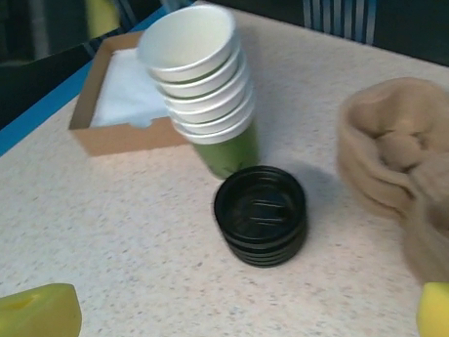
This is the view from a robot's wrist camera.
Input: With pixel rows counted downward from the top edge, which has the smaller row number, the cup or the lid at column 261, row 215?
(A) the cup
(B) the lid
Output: (A)
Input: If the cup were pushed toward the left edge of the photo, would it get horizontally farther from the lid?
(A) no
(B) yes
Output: (B)
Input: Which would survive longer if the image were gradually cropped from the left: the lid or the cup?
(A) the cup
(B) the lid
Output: (B)
